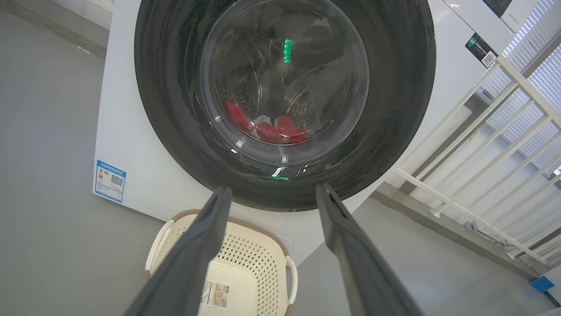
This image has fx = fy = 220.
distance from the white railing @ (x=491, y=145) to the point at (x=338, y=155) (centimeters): 138.9
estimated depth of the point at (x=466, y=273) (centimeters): 116.0
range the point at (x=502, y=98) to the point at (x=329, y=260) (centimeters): 128.0
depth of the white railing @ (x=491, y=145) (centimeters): 120.4
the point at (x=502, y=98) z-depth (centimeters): 109.2
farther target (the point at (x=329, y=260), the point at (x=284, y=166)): point at (x=329, y=260)
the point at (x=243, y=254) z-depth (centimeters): 53.8
